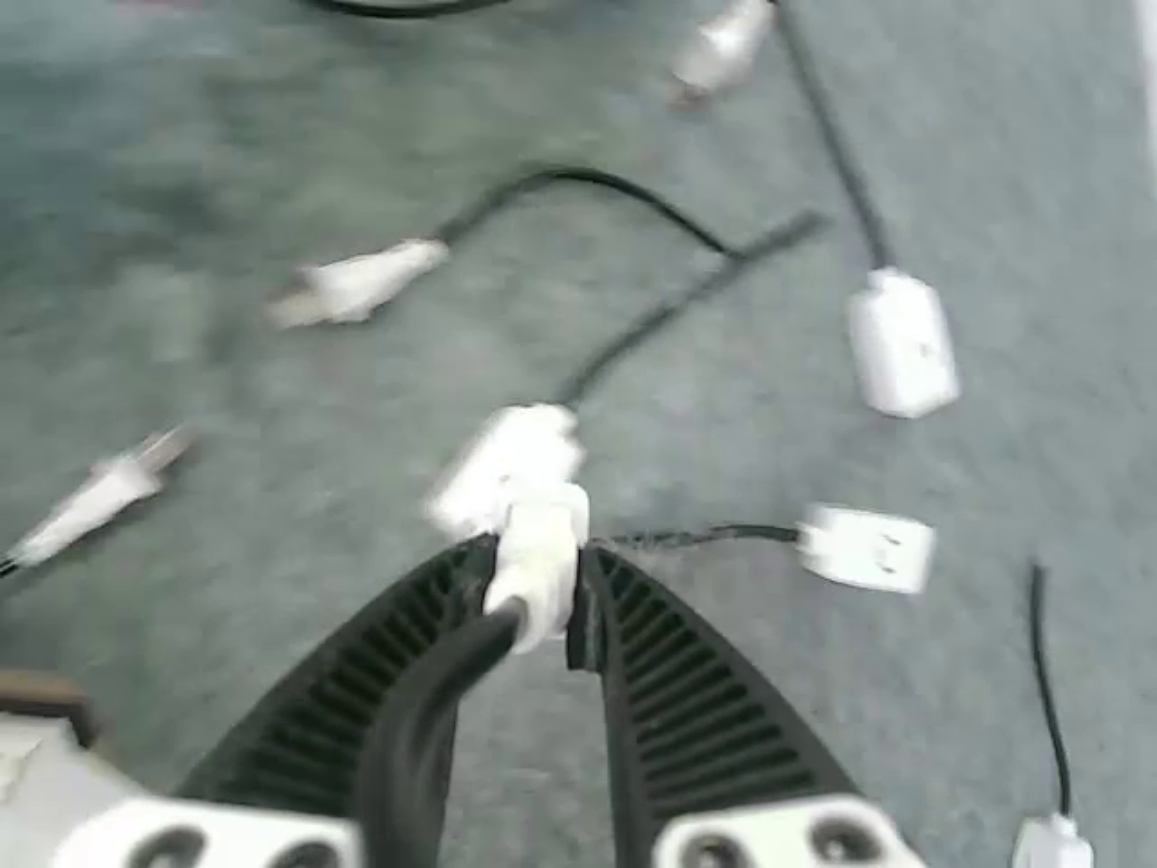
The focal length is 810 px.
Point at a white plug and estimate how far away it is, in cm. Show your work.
Location: (897, 326)
Edges: (883, 267), (917, 415)
Apparent span = √((917 - 883)² + (415 - 267)²) = 152 px
Actual span ≈ 6.7 cm
Depth = focal length × actual span / apparent span = 810 × 6.7 / 152 = 35.7 cm
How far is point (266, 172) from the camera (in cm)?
26.0
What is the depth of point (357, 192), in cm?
27.1
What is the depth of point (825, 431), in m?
0.347
